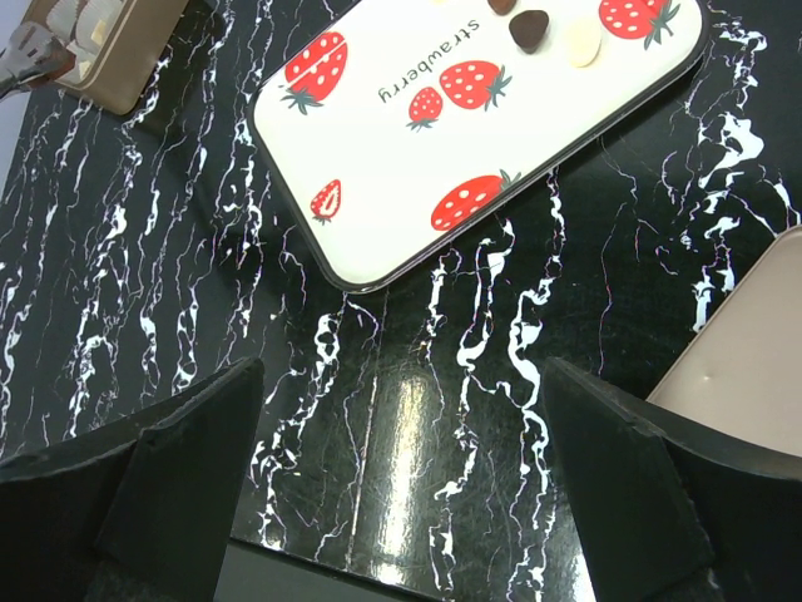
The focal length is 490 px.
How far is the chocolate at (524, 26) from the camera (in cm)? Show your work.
Real span ≈ 3.1 cm
Opposite edges: (511, 20), (544, 36)
Span in pixels = sqrt((544 - 511)^2 + (36 - 20)^2) = 37 px
Distance from the camera = focal length * real span / span in pixels = 490 * 3.1 / 37 = 41.1 cm
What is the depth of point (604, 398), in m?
0.106
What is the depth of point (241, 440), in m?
0.131
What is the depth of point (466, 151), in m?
0.412
